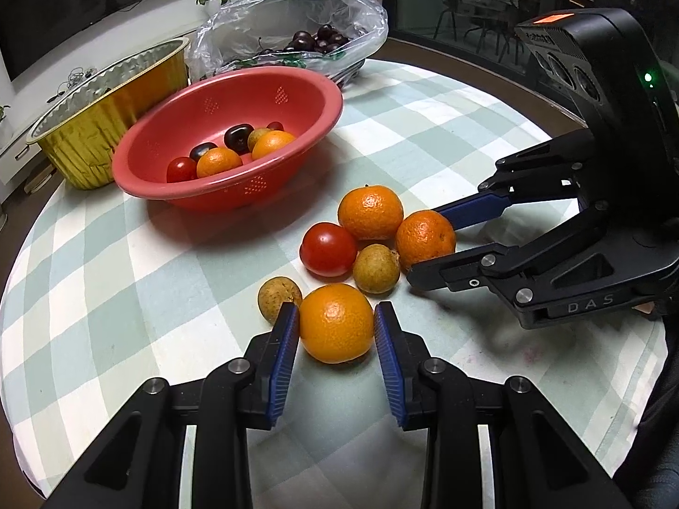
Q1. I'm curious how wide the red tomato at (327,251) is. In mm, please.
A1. Roughly 31 mm.

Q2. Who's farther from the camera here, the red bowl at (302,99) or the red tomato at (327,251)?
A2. The red bowl, I'd say.

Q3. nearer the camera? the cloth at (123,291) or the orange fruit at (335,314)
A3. The orange fruit, by the look of it.

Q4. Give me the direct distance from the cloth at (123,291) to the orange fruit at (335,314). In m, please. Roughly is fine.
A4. Just about 0.16 m.

